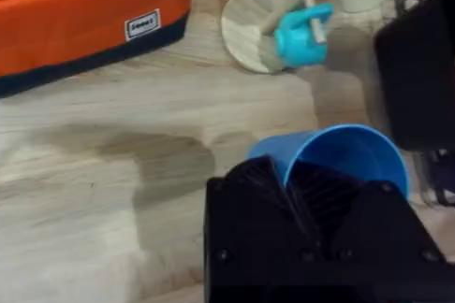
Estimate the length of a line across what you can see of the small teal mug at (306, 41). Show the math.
Real span ~ 5.3 cm
Edge pixels: (301, 9), (310, 65)
Span in pixels = sqrt((310 - 301)**2 + (65 - 9)**2) = 57 px
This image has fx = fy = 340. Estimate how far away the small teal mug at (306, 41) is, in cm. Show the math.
Distance from the camera = focal length * real span / span in pixels = 340 * 5.3 / 57 = 31.6 cm
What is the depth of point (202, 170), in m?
0.36
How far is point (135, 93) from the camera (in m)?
0.36
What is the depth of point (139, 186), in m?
0.35
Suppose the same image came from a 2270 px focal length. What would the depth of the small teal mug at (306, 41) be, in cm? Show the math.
Distance from the camera = focal length * real span / span in pixels = 2270 * 5.3 / 57 = 211.1 cm
